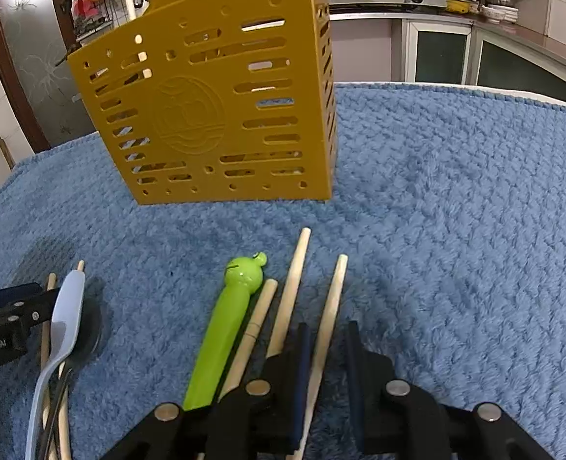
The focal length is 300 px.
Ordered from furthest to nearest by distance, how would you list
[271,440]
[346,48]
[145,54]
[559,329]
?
[346,48] > [145,54] > [559,329] > [271,440]

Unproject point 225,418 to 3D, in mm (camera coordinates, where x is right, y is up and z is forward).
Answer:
(-15, -44, 61)

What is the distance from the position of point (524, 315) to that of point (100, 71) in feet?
0.87

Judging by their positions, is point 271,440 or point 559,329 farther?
point 559,329

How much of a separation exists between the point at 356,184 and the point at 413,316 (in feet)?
0.31

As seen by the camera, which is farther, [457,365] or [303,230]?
[303,230]

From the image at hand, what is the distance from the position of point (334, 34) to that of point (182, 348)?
1.08 meters

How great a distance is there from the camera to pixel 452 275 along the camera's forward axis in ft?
0.42

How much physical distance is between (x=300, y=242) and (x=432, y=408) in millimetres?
108

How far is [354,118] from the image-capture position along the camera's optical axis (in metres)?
0.25

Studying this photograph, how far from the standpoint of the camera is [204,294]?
15.0 centimetres

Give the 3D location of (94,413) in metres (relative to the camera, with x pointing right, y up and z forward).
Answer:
(-0.104, -0.091, 0.113)

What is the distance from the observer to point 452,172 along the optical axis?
178mm

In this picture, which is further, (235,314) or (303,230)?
(303,230)

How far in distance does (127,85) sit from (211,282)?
0.405 feet

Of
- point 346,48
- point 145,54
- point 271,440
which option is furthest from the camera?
point 346,48

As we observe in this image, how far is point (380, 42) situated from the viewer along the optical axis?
923 millimetres

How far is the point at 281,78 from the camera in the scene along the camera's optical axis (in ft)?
0.43

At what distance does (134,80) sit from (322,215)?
0.14 m

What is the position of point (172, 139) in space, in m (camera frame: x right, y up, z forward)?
(-0.067, 0.054, 0.167)

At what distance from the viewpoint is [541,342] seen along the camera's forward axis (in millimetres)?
93

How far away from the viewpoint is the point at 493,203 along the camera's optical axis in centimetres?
15.4

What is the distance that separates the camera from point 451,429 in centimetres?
5.4
